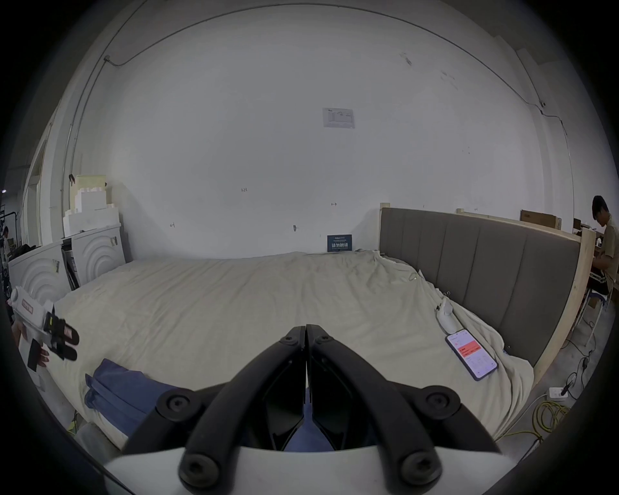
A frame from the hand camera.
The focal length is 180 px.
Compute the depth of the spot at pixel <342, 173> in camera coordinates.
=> about 117.1 cm
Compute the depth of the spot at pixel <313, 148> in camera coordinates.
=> about 112.2 cm
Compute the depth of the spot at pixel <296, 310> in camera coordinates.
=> about 56.6 cm
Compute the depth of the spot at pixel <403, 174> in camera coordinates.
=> about 118.8 cm
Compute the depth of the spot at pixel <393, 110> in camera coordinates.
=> about 106.3 cm
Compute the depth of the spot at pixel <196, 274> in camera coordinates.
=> about 87.0 cm
